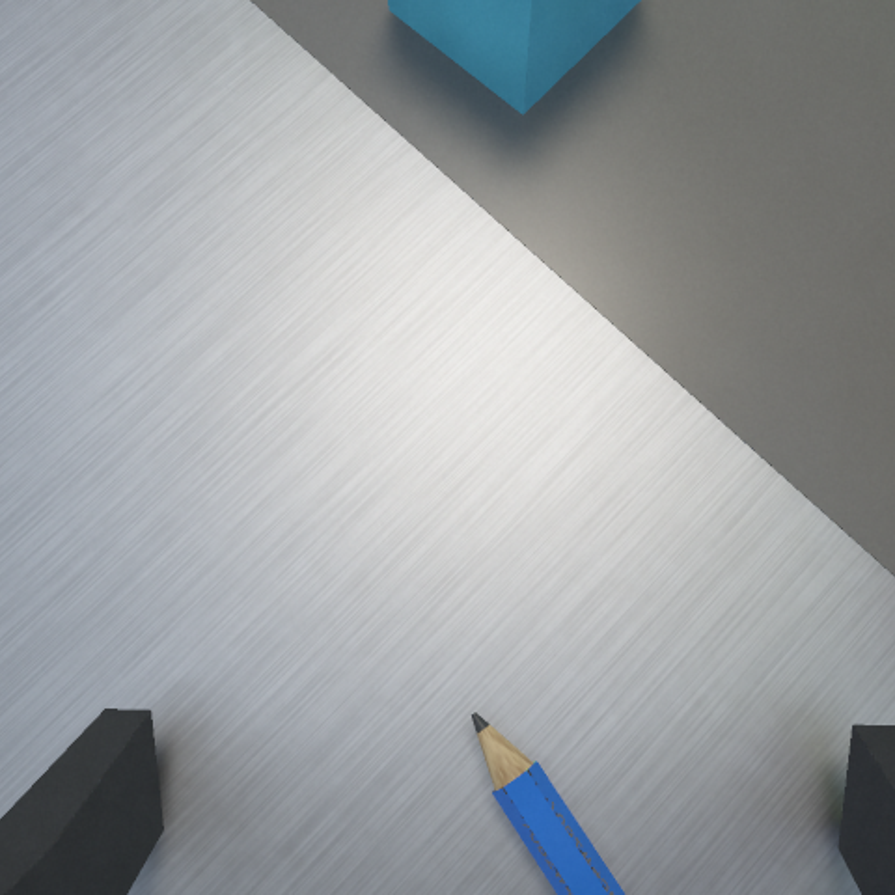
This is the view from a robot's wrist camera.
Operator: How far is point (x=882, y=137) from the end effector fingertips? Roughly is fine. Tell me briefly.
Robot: 13 cm from the fingertips.
